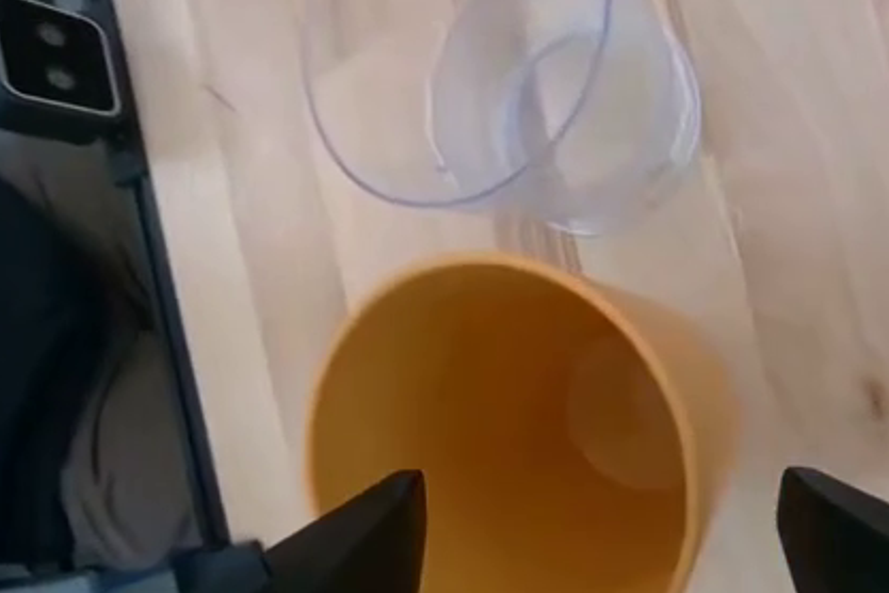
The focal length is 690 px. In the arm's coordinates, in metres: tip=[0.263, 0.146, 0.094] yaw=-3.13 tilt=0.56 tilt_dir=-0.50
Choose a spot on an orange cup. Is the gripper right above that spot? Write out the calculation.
Orange cup: at (510, 474)
Spot straight below the gripper: (740, 412)
Offset right in the image ≈ -0.051 m
Offset up in the image ≈ -0.014 m
Image right, in the arm's axes = (cos(yaw), sin(yaw)) = (cos(-3.13), sin(-3.13)) = (-1.000, -0.012)
Image up, in the arm's axes = (-sin(yaw), cos(yaw)) = (0.012, -1.000)
Move = offset right × image right + offset up × image up = -0.051 × (-1.000, -0.012) + (-0.014) × (0.012, -1.000) = (0.051, 0.015) m
Goal = tip + move = (0.263, 0.146) + (0.051, 0.015) = (0.314, 0.161) m
Distance to move = √(0.051² + 0.015²) = 0.053 m
Lined up (within 0.02 m)? 0.053 ≥ 0.02, so no
